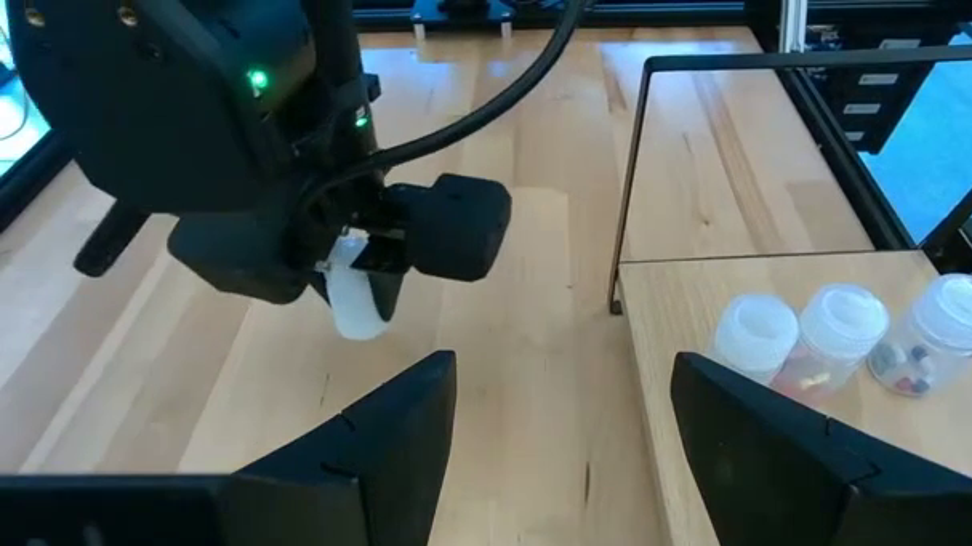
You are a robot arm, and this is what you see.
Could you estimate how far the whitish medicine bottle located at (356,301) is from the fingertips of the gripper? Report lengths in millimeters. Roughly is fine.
The distance separating the whitish medicine bottle located at (356,301) from the fingertips is 231 mm.
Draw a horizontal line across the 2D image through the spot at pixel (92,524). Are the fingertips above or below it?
The fingertips appear above the spot at pixel (92,524) in the 2D image.
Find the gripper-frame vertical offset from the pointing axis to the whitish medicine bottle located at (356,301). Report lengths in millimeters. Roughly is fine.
The TCP, moving up or down in the gripper frame to center on the whitish medicine bottle located at (356,301), needs to go 56 mm down.
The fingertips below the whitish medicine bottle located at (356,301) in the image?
Yes.
